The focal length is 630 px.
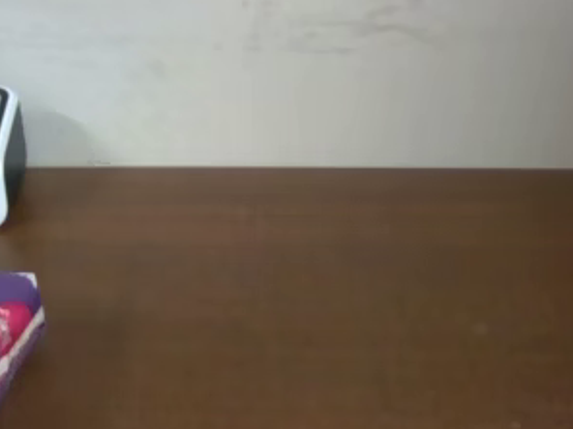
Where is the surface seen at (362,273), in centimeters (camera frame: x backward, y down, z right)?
(-46.6, 4.3, 5.4)

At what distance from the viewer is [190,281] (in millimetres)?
447

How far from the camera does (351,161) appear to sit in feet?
2.10

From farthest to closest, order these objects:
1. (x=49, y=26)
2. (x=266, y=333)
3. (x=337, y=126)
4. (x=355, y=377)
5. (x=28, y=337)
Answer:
1. (x=337, y=126)
2. (x=49, y=26)
3. (x=266, y=333)
4. (x=355, y=377)
5. (x=28, y=337)

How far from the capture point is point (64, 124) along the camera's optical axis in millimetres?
604

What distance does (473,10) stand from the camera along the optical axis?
22.87 inches

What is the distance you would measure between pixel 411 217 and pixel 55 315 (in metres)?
0.30

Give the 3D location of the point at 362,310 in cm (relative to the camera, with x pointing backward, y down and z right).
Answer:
(-42.5, 6.4, 4.9)

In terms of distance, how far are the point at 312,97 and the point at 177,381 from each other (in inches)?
13.38

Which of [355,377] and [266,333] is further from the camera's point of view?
[266,333]

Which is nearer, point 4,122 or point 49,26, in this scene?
point 4,122

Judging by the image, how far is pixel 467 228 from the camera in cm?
53.4

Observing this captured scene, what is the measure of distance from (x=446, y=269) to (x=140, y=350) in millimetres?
232

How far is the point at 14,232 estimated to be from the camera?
0.50m

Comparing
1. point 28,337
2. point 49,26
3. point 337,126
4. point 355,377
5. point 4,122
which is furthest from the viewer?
point 337,126

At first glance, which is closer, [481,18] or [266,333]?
[266,333]

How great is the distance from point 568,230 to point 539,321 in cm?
14.3

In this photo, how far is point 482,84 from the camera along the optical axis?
0.61 m

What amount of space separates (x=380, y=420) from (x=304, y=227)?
0.715ft

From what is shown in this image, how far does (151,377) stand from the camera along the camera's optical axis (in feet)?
1.16

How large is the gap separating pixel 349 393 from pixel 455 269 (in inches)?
6.40

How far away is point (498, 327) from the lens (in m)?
0.42

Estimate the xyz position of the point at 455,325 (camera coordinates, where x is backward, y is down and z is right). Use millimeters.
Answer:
(-415, 72, 107)
